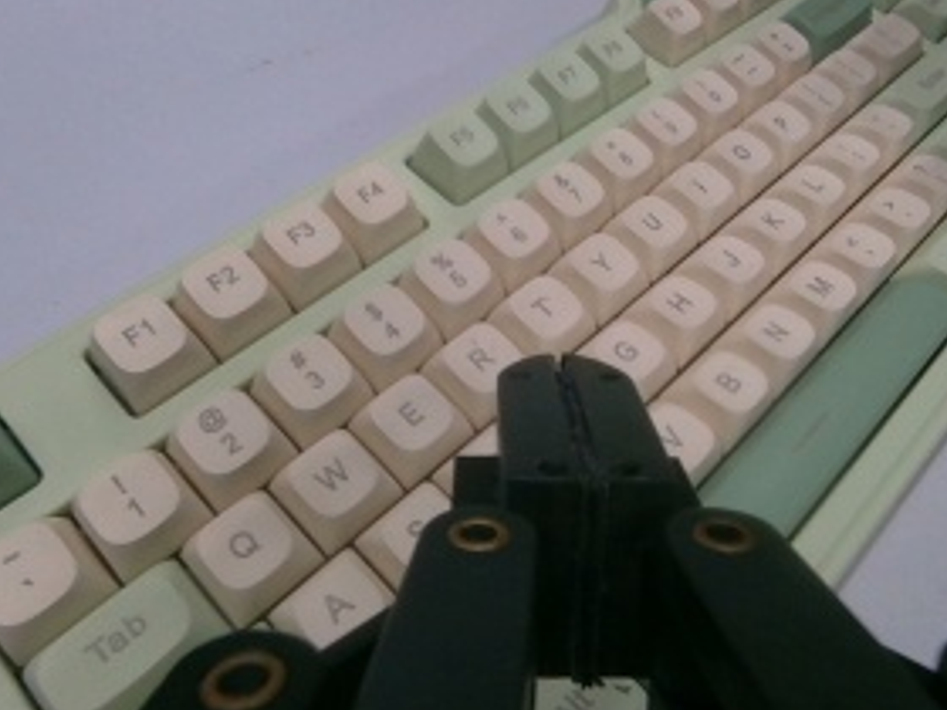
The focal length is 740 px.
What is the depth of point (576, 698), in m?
0.109
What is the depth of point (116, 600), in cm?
11.7
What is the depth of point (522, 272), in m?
0.163
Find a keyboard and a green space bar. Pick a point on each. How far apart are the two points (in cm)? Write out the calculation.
Keyboard: at (755, 204), depth: about 18.0 cm
Green space bar: at (772, 481), depth: about 13.9 cm
Gap across the image: about 6.3 cm
Depth gap = 18.0 - 13.9 = 4.1 cm
Distance = sqrt(gap across the image^2 + depth gap^2) = sqrt(6.3^2 + 4.1^2) = 7.5 cm
